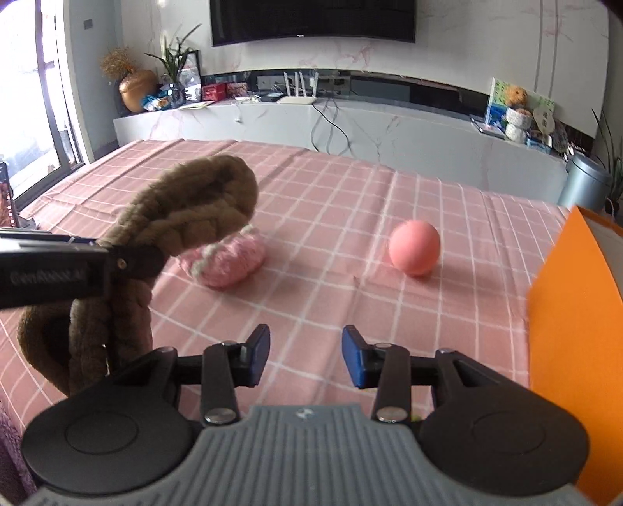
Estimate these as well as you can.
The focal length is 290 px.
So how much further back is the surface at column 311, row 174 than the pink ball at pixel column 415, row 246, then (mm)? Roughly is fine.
It's 200 millimeters farther away.
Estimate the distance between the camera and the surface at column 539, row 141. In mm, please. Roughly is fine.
The camera is 1026 millimeters from the surface at column 539, row 141.
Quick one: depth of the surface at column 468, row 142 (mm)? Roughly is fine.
That's 1129 millimeters.
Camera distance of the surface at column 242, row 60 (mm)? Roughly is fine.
Approximately 1500 millimeters.
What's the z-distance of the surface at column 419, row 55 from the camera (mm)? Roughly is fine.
The depth is 1140 millimeters.
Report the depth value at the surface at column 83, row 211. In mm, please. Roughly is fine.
About 407 millimeters.
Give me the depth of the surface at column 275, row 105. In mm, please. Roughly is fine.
1377 millimeters from the camera.
